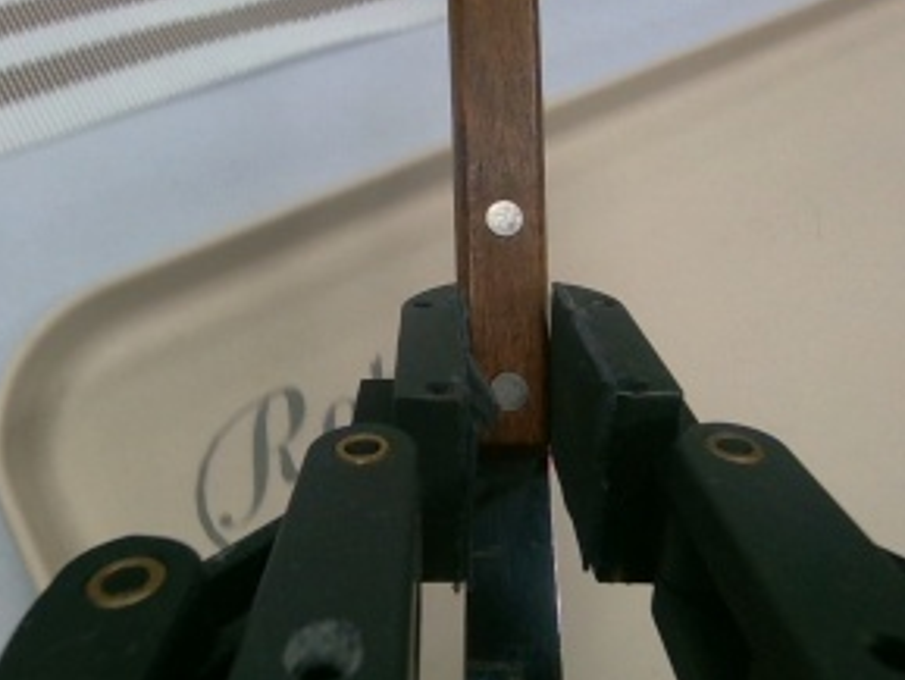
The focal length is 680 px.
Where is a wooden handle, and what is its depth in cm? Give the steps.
Pixel: (496, 183)
Edge pixels: (455, 204), (542, 202)
Size in the image = √((542 - 455)² + (204 - 202)²) = 87 px
Real size ≈ 1.3 cm
Distance = focal length × real size / size in the image = 680 × 1.3 / 87 = 10.2 cm
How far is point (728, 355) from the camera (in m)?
0.183
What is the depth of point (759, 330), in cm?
18.9
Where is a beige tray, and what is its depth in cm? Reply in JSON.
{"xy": [828, 186], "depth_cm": 21.7}
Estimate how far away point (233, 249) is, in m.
0.158
